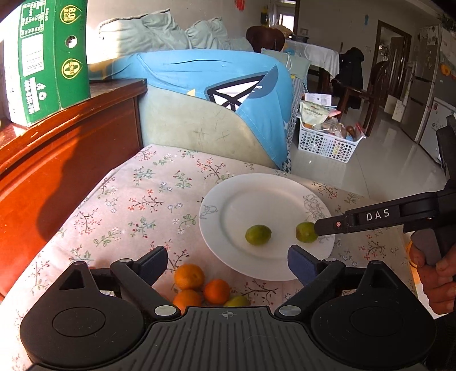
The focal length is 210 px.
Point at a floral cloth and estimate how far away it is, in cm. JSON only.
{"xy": [146, 205], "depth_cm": 32.8}
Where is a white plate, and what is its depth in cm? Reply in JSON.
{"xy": [244, 201], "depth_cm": 34.0}
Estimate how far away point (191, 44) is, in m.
0.81
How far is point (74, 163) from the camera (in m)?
0.28
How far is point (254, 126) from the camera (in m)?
0.37
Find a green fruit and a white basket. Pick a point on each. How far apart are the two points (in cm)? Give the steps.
Green fruit: pixel (257, 235), depth ~ 27.4 cm
White basket: pixel (315, 142), depth ~ 116.8 cm
Offset in the image plane ~ 61.3 cm
Depth offset = 116.8 - 27.4 = 89.4 cm
Distance = sqrt(offset in the image plane**2 + depth offset**2) = sqrt(61.3**2 + 89.4**2) = 108.4 cm
